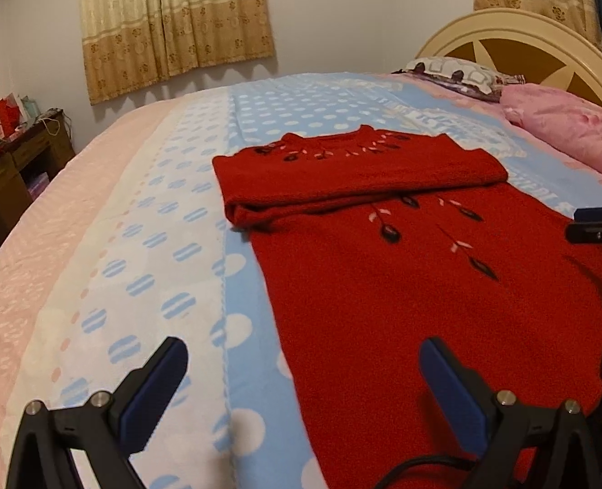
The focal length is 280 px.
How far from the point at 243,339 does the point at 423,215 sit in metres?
0.205

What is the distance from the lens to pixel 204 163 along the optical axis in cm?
44.3

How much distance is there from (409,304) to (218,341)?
0.434 ft

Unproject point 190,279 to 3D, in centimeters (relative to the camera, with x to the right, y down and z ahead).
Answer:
(-9.8, 3.0, 23.1)

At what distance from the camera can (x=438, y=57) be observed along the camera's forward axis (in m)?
1.073

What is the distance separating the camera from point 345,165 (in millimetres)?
356

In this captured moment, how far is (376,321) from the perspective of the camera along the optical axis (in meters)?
0.166

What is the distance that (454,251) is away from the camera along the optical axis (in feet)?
0.686

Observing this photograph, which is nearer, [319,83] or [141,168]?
[141,168]

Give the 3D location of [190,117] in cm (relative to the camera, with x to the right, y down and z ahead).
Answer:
(-32.7, -38.4, 72.2)

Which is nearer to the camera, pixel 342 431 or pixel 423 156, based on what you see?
pixel 342 431

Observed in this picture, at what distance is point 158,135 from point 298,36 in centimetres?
185.5

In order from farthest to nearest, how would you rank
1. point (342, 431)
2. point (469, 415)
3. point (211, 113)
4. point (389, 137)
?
point (211, 113) > point (389, 137) > point (342, 431) > point (469, 415)

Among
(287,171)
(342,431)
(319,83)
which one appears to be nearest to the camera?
(342,431)

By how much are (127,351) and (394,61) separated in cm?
251.2

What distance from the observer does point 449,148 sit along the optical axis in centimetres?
41.0

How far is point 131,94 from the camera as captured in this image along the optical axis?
67.11 inches

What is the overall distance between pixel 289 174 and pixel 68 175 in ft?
2.140

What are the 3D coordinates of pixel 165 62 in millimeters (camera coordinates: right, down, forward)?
(-1014, -1393, 1587)

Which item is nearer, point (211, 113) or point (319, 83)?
point (211, 113)

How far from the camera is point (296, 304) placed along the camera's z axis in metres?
0.188

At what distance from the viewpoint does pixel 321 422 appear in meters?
0.118

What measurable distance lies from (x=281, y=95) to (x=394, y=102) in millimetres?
361
